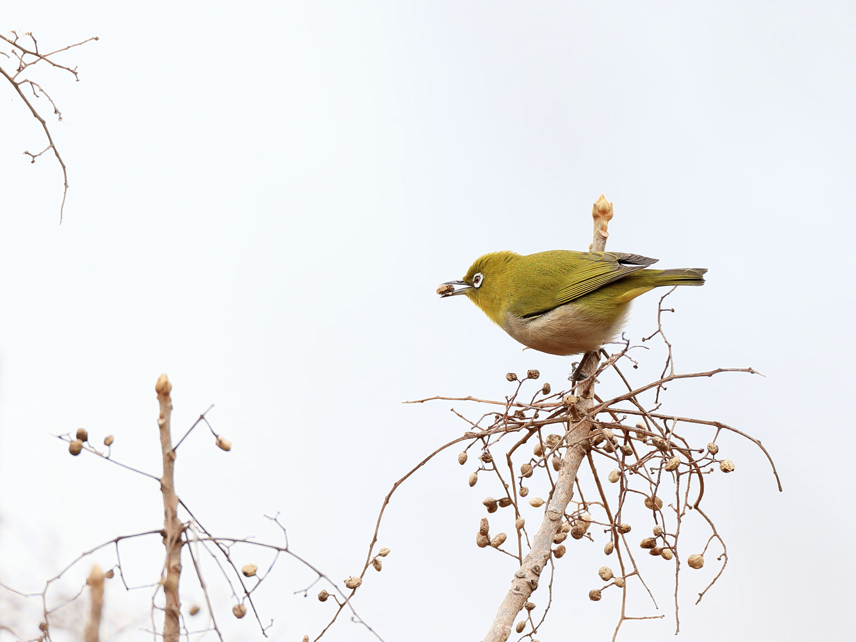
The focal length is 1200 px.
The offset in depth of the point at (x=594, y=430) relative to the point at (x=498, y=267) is -123 mm.
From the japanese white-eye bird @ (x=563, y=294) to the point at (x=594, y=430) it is 104 mm.
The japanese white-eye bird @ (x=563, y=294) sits 488 mm from the camera.
